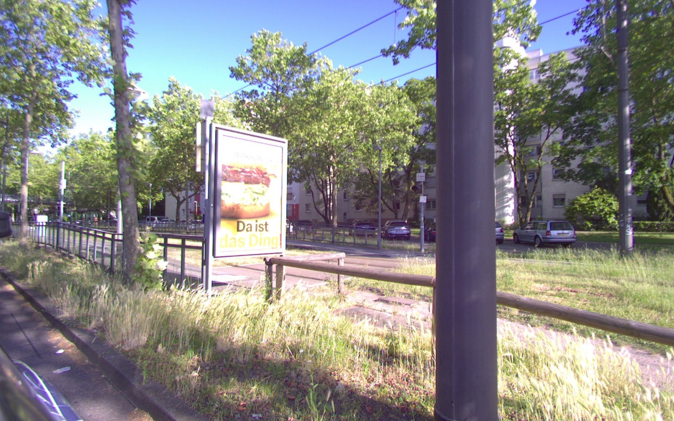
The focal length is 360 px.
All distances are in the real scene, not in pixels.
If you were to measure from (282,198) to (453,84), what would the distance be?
445 cm

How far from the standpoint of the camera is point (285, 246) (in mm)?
6222

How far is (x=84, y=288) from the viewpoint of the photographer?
7.08 metres

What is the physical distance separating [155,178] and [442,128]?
163 feet

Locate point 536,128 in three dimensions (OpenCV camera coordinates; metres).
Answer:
(15.89, -6.36, 28.98)

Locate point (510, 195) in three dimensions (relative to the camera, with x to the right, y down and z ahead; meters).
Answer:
(17.79, -1.47, 37.26)

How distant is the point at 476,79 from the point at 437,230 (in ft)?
74.0

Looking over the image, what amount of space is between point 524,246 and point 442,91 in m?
21.9

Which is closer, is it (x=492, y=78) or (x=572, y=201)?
(x=492, y=78)

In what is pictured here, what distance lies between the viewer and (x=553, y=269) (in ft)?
31.6

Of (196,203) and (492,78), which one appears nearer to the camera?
(492,78)

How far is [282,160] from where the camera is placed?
6228 mm

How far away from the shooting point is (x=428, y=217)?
46409mm

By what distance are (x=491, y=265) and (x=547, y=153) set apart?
27.1 meters

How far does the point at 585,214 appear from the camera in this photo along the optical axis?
108 ft

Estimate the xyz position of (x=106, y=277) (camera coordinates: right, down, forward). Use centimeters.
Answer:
(-492, 140, 767)

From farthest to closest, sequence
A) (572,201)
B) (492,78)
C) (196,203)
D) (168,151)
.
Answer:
(196,203) → (572,201) → (168,151) → (492,78)

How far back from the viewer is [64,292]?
21.5 feet

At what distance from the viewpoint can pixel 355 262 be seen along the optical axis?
11.9 meters

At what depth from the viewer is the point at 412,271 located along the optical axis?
8880 mm

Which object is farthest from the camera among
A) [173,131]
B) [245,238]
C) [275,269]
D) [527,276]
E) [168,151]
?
[168,151]

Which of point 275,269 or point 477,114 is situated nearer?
point 477,114

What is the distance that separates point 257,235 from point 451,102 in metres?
4.39
